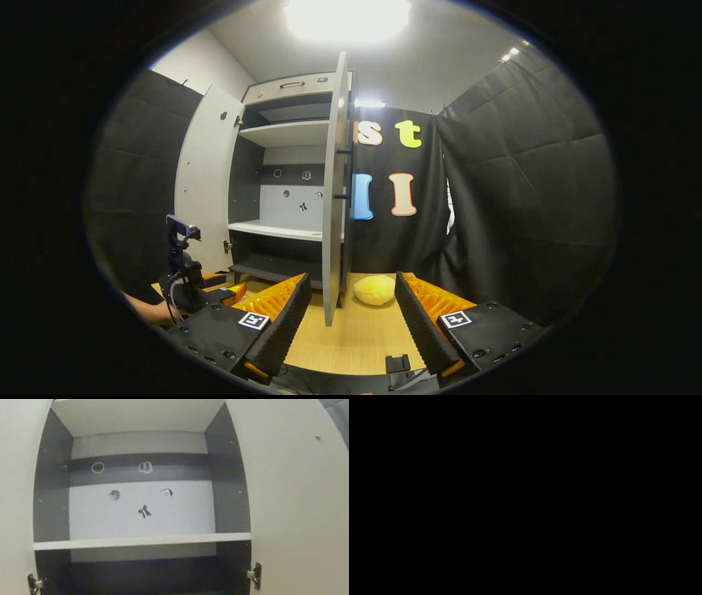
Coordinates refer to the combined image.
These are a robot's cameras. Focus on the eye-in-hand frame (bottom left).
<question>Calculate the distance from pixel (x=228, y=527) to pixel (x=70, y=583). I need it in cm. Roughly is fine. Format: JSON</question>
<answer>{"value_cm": 51}</answer>
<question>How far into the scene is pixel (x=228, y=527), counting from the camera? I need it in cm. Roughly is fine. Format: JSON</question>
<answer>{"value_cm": 57}</answer>
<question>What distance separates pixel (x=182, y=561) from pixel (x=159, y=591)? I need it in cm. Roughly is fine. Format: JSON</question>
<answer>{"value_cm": 13}</answer>
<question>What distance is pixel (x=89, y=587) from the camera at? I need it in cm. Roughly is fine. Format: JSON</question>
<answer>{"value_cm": 51}</answer>
